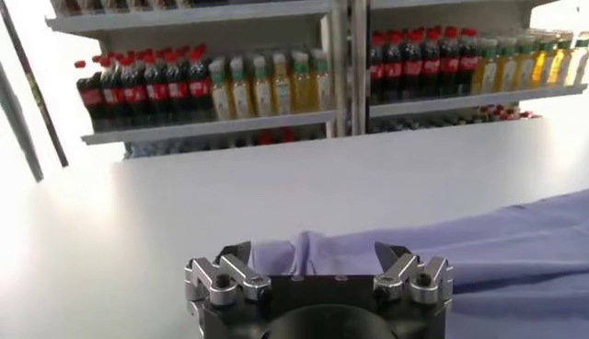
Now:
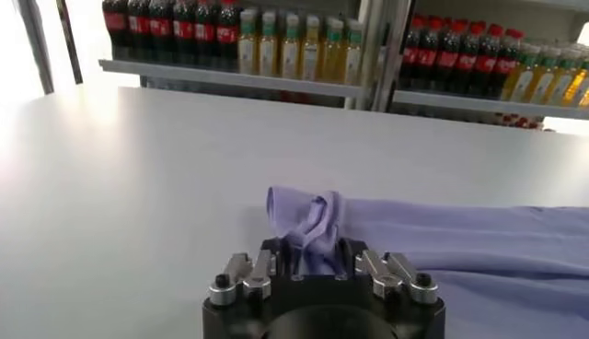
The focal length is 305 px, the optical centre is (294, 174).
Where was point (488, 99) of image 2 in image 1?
[461, 96]
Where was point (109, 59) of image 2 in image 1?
[91, 133]
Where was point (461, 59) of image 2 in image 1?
[426, 65]
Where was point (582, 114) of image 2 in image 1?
[553, 92]
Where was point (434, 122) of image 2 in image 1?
[411, 134]
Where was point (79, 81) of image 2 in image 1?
[65, 164]
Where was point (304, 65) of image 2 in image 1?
[278, 101]
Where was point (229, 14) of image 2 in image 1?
[198, 68]
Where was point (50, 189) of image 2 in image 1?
[40, 290]
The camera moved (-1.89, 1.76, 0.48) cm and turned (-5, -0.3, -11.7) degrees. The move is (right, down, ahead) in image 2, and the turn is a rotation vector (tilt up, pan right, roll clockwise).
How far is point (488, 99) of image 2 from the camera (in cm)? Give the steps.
Same point in image 1: (461, 96)
Lens distortion: small
With the camera's turn undone = (461, 96) rotated by (5, 0.3, 11.7) degrees = (482, 104)
Parallax in x = 482 - 488 = -6 px, too small to triangulate
Estimated depth ≈ 108.8 cm
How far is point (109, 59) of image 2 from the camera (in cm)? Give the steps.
Same point in image 1: (91, 133)
Lens distortion: small
With the camera's turn undone = (91, 133) rotated by (5, 0.3, 11.7) degrees = (104, 65)
Parallax in y = 65 - 59 = 6 px, too small to triangulate
Estimated depth ≈ 102.7 cm
